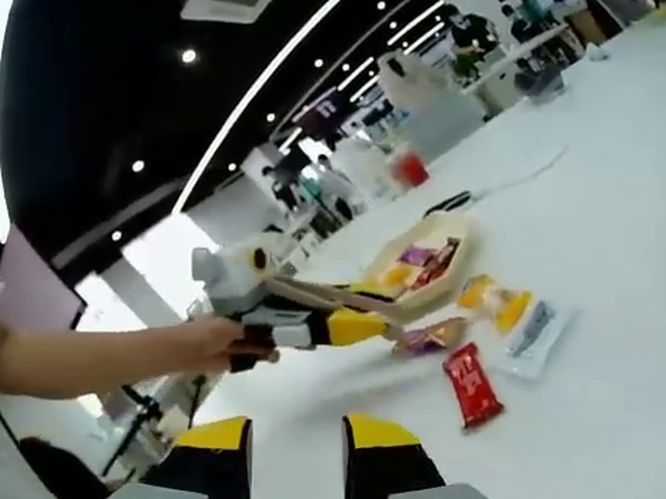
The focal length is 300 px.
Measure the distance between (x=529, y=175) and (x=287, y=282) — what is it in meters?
0.41

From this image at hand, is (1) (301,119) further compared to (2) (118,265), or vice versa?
(2) (118,265)

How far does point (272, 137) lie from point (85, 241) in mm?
3648

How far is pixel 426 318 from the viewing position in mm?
335

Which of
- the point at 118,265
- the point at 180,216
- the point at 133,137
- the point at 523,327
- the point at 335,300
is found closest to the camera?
the point at 523,327

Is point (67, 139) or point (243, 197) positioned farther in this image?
point (243, 197)

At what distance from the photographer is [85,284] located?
139.88 inches

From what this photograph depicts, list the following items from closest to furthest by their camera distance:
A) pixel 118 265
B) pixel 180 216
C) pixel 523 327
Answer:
1. pixel 523 327
2. pixel 118 265
3. pixel 180 216

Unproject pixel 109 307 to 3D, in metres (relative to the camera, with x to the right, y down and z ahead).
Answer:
(-3.500, 0.847, 3.702)

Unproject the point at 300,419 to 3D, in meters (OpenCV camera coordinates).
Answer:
(-0.037, 0.214, 0.335)

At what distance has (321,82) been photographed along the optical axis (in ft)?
16.47

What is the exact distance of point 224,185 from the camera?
5.25 metres

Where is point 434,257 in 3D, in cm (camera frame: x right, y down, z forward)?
(14.1, 1.0, 40.0)

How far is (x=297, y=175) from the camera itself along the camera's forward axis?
410.0 centimetres

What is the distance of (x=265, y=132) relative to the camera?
5.39 metres

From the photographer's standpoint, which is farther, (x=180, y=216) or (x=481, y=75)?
(x=180, y=216)

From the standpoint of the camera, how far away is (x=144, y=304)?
13.540 ft

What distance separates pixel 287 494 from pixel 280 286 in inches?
8.64

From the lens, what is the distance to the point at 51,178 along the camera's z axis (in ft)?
6.45

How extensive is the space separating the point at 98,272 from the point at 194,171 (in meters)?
2.38

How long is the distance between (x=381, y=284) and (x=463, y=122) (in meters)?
1.34

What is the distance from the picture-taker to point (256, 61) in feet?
10.86

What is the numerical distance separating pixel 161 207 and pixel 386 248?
536.7 cm
